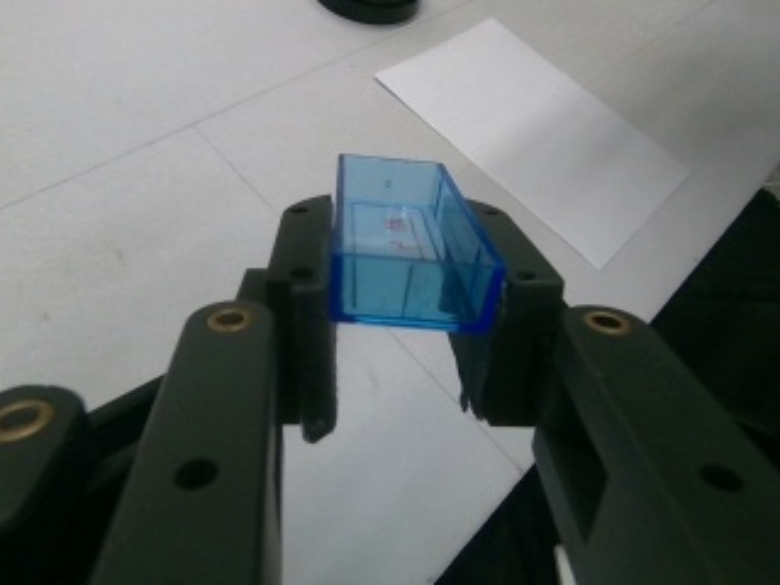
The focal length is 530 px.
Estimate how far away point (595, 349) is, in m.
0.072
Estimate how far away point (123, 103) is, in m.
0.235
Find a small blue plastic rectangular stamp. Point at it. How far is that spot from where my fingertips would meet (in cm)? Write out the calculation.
Where the fingertips would meet: at (377, 269), depth ~ 10.8 cm
Small blue plastic rectangular stamp: at (408, 293), depth ~ 8.8 cm
Ahead = object depth - fingertip depth = 8.8 - 10.8 = -2.0 cm
Right of the fingertips ~ 0.4 cm
Down from the fingertips ~ 0.5 cm
Distance = sqrt(ahead**2 + right**2 + down**2) = sqrt((-2.0)**2 + 0.4**2 + 0.5**2) = 2.1 cm
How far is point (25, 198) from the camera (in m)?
0.202
